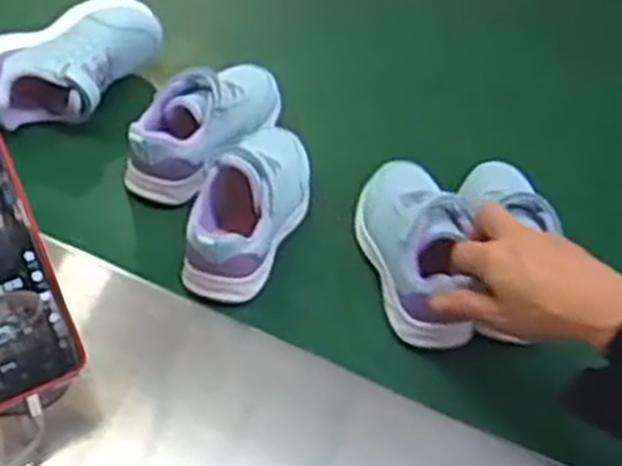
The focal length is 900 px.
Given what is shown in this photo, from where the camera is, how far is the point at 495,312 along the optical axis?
589mm

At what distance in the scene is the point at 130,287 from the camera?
651 mm

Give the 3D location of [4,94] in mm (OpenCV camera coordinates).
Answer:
(-253, -113, 755)

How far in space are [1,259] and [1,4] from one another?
0.52 meters

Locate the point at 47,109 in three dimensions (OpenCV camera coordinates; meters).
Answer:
(-0.231, -0.108, 0.804)

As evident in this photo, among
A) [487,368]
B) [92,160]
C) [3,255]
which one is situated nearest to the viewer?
[3,255]

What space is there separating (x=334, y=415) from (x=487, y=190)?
0.803ft

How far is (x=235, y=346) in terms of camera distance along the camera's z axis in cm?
61.7

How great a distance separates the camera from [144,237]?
2.370ft

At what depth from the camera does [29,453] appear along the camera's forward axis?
549 millimetres

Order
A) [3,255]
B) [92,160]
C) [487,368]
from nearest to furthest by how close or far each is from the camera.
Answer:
1. [3,255]
2. [487,368]
3. [92,160]

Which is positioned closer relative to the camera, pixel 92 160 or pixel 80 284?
pixel 80 284

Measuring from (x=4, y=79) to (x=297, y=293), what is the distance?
1.000 ft

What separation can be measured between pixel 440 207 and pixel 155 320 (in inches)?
8.81

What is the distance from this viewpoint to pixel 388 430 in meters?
0.58

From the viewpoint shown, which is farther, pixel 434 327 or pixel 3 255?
pixel 434 327

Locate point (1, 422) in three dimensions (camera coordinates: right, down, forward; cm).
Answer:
(-19.2, 11.8, 55.7)

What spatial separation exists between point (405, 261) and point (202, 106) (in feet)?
0.70

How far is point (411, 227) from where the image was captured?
0.67 metres

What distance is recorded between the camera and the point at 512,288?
57.6 centimetres

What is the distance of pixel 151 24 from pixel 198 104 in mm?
127

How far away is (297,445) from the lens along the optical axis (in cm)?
58.4
